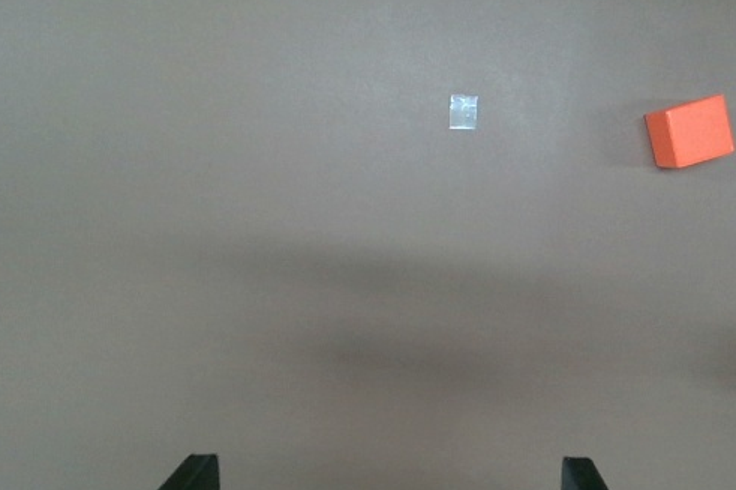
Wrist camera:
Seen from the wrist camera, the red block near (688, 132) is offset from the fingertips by 0.224 m to the right.
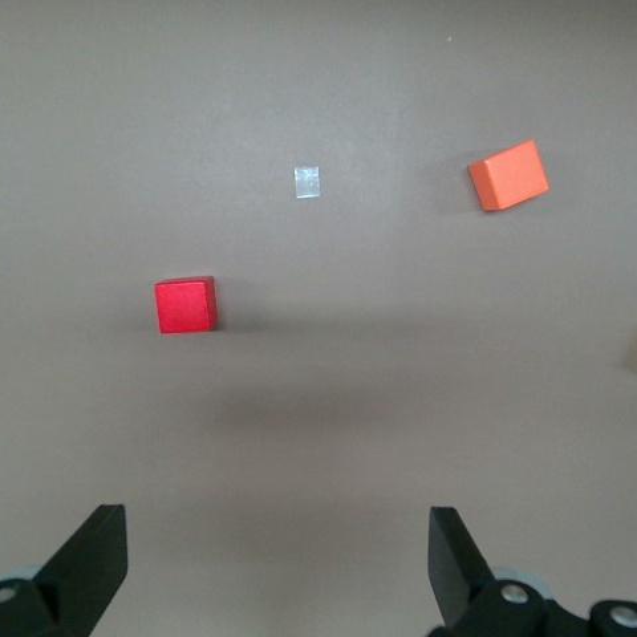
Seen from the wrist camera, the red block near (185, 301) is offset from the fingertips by 0.112 m to the left.
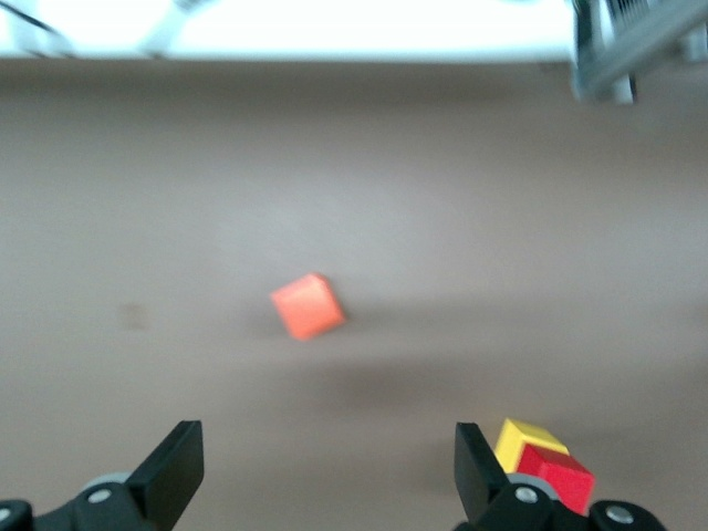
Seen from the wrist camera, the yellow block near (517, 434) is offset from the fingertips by 0.180 m to the right.
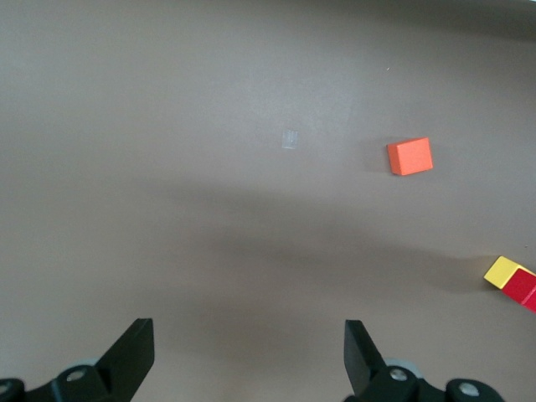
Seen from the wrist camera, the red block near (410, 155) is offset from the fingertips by 0.225 m to the right.
